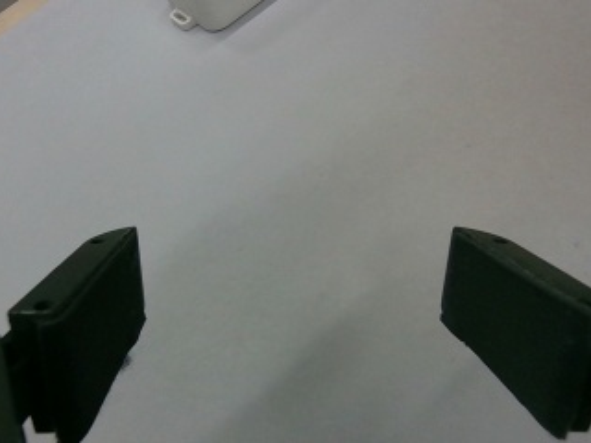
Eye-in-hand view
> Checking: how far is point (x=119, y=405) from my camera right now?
That's 6.1 in.
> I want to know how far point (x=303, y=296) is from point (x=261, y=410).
Looks like 1.8 in.
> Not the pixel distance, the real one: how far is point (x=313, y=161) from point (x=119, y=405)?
They're about 5.3 in apart.
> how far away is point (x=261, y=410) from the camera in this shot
Around 5.7 in.
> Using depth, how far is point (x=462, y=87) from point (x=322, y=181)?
Somewhere around 3.2 in.
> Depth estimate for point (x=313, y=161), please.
Approximately 7.6 in.
